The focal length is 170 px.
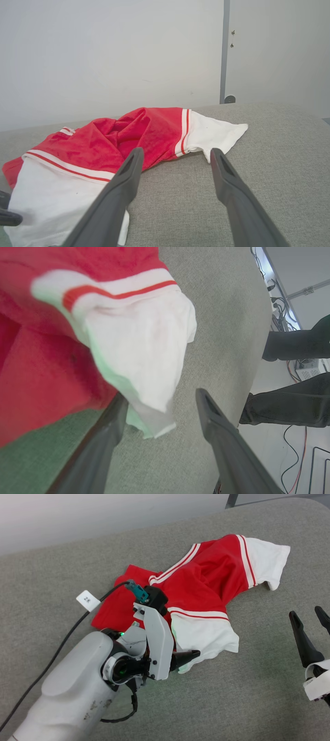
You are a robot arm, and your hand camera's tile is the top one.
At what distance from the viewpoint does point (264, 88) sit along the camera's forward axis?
629 mm

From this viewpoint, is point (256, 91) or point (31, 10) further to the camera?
point (256, 91)

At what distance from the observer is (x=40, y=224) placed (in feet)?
0.566

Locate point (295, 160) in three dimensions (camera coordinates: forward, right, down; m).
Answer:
(0.234, 0.194, 0.054)

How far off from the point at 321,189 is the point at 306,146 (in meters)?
0.086

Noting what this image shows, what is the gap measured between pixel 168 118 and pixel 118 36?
35.6 cm

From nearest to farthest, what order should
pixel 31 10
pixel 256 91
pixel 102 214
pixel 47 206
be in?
pixel 102 214 → pixel 47 206 → pixel 31 10 → pixel 256 91

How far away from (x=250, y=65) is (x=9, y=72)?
797 mm

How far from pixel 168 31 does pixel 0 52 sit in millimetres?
516

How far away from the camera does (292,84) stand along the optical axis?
61.6 centimetres

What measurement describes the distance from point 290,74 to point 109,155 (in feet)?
2.245

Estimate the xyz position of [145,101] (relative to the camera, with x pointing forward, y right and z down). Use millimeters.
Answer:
(613, -67, -77)

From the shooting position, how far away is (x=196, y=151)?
0.250 meters

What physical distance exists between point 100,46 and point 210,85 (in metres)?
0.360

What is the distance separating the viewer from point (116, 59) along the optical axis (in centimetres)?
54.6

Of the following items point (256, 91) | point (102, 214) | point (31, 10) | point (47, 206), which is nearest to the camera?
point (102, 214)

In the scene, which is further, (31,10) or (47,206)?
(31,10)

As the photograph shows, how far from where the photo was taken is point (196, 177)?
231 mm

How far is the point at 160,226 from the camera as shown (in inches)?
7.23

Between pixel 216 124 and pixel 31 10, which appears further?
pixel 31 10

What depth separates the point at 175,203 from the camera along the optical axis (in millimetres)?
204

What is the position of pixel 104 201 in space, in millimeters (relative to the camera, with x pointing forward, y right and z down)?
(68, -24, 32)

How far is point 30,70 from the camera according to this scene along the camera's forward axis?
0.571 meters
